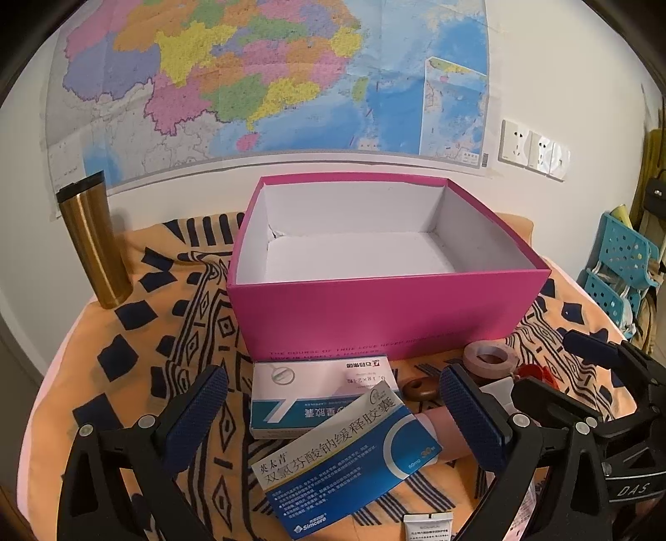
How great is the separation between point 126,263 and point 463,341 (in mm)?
538

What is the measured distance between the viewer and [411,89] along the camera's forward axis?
0.312 m

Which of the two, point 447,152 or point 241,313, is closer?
point 241,313

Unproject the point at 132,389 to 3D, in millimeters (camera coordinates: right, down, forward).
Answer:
(-211, 103, 193)

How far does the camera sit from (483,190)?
433 mm

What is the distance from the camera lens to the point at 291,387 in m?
0.196

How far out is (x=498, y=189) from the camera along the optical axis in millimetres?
431

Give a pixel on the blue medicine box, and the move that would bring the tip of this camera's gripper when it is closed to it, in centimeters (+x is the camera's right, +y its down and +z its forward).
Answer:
(347,457), offset (0.8, 6.5, 0.0)

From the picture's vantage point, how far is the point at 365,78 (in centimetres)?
29.7

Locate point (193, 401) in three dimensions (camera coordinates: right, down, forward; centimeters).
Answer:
(-4.9, 3.9, 7.4)

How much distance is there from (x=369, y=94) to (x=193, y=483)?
516 mm

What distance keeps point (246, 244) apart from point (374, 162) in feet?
0.921

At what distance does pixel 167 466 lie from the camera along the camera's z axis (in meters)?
0.049

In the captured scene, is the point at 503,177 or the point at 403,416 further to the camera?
the point at 503,177

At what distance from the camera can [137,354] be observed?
0.739 feet

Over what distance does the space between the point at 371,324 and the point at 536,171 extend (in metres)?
0.562

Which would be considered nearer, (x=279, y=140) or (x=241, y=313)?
(x=241, y=313)

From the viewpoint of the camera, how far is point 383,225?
419 mm
